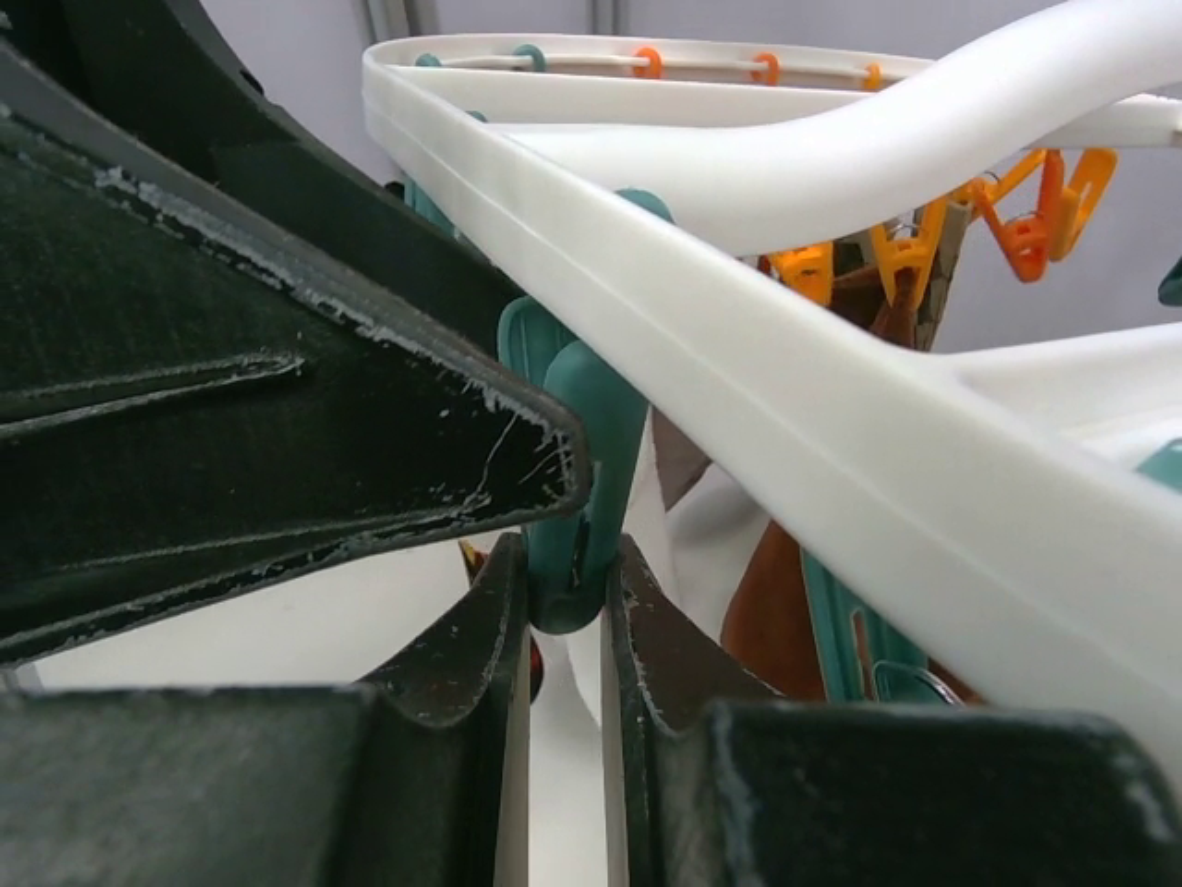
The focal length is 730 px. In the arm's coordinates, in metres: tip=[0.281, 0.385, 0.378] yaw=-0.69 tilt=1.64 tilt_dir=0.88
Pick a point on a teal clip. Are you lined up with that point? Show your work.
Teal clip: at (573, 549)
Spot straight below the gripper: (572, 547)
Gap right in the image: about 0.000 m
Gap up in the image: about -0.016 m
Image right, in the arm's axes = (cos(yaw), sin(yaw)) = (cos(-0.69), sin(-0.69)) = (0.771, -0.637)
Image up, in the arm's axes = (-sin(yaw), cos(yaw)) = (0.637, 0.771)
Move = gap right * image right + gap up * image up = 0.000 * (0.771, -0.637) + (-0.016) * (0.637, 0.771) = (-0.010, -0.012) m
Goal = tip + move = (0.281, 0.385) + (-0.010, -0.012) = (0.271, 0.373) m
Length of the move = sqrt((-0.010)^2 + (-0.012)^2) = 0.016 m
Lined up (within 0.02 m)? 0.016 < 0.02, so yes
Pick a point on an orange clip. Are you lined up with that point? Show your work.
Orange clip: at (900, 254)
Spot straight below the gripper: (572, 547)
Gap right in the image: about 0.130 m
Gap up in the image: about 0.167 m
Image right, in the arm's axes = (cos(yaw), sin(yaw)) = (cos(-0.69), sin(-0.69)) = (0.771, -0.637)
Image up, in the arm's axes = (-sin(yaw), cos(yaw)) = (0.637, 0.771)
Move = gap right * image right + gap up * image up = 0.130 * (0.771, -0.637) + 0.167 * (0.637, 0.771) = (0.207, 0.046) m
Goal = tip + move = (0.281, 0.385) + (0.207, 0.046) = (0.488, 0.431) m
Length of the move = sqrt(0.207^2 + 0.046^2) = 0.212 m
Lined up (within 0.02 m)? 0.212 >= 0.02, so no
